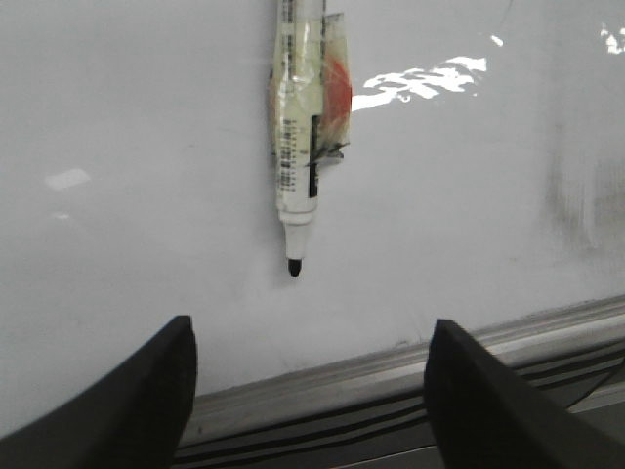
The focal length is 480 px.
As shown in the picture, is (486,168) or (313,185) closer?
(313,185)

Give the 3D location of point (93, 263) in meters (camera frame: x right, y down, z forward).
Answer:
(-0.087, 0.019, 0.192)

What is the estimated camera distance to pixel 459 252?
0.653 ft

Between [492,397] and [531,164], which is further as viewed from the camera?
[531,164]

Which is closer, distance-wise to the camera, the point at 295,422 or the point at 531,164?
the point at 531,164

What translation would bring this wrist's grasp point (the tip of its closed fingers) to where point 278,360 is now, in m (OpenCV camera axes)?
(-0.014, 0.029, 0.091)

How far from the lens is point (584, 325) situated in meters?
0.208

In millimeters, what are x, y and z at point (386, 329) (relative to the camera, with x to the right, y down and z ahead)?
(31, 49, 207)

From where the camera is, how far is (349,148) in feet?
0.608

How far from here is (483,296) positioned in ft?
0.672

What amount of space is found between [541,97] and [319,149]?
9.0cm

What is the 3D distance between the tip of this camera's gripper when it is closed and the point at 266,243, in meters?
0.083

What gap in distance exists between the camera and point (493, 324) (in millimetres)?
208

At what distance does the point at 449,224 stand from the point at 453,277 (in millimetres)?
23

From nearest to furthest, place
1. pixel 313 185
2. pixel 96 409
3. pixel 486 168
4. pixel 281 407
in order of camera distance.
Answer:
1. pixel 96 409
2. pixel 313 185
3. pixel 486 168
4. pixel 281 407

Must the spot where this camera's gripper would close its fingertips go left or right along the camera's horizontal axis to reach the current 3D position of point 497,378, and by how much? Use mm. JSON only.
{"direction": "right", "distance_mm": 33}

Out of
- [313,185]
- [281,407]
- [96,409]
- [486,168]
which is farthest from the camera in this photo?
[281,407]

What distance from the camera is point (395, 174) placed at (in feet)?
0.620

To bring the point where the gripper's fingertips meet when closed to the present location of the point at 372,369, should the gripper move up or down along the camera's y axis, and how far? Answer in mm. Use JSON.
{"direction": "down", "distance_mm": 34}

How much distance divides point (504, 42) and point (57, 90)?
164 mm

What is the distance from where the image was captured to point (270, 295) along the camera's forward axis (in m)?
0.199

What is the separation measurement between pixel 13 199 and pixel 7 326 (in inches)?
2.11

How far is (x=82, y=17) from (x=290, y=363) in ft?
0.511

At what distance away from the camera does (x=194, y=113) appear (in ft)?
0.589

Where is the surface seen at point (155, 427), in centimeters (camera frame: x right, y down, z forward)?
(-2.9, 3.9, 8.8)

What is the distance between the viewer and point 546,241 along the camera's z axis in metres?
0.200

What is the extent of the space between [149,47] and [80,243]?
80 mm
